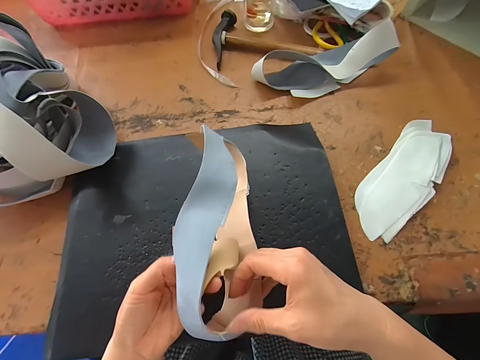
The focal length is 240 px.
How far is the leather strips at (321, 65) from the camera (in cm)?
46.4
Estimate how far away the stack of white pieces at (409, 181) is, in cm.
39.5
